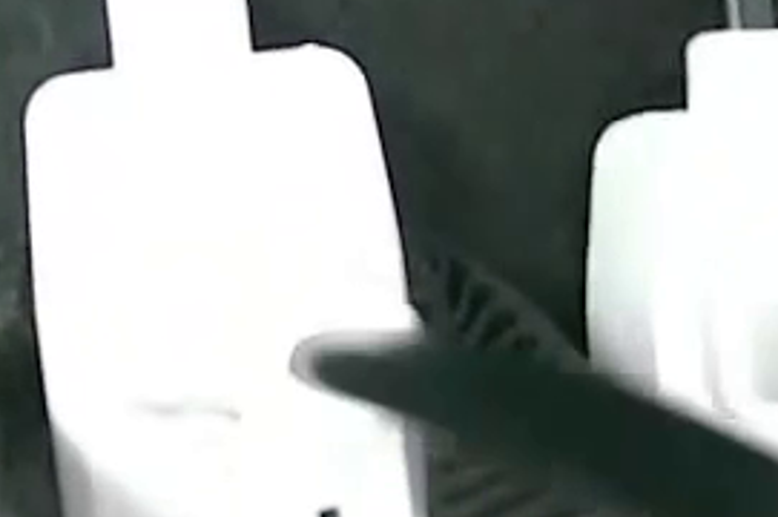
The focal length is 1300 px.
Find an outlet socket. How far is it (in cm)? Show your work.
Position in the image: (222, 423)
Edges: (39, 351), (409, 299)
Apparent span = sqrt((409 - 39)^2 + (351 - 299)^2) = 374 px
Real span: about 2.8 cm
Depth = focal length * real span / apparent span = 1300 * 2.8 / 374 = 9.7 cm
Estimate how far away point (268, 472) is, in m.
0.099
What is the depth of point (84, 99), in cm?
10.0
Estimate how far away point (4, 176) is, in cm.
11.6
